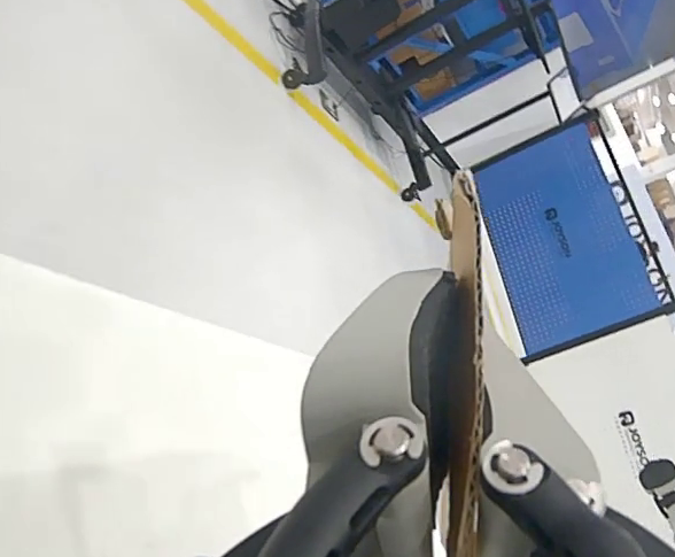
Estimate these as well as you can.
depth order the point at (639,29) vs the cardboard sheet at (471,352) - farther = point at (639,29)
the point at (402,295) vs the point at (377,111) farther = point at (377,111)
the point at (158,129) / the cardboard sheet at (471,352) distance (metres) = 1.5
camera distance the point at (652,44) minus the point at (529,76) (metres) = -0.9
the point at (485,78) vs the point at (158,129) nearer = point at (158,129)
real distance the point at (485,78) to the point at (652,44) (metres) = 1.1
